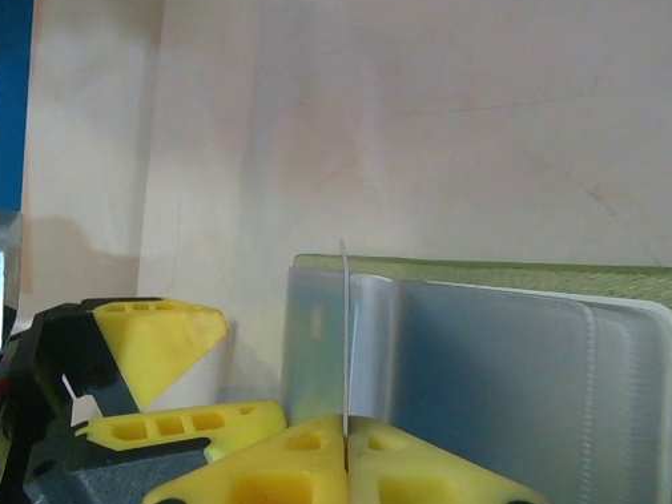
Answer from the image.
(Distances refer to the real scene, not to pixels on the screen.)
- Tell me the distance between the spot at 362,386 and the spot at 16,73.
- My estimate is 59.8 cm.
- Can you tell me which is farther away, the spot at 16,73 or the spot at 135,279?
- The spot at 135,279 is farther.
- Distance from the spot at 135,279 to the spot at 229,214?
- That's roughly 40.7 cm.
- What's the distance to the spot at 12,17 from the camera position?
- 55.5 cm or so.
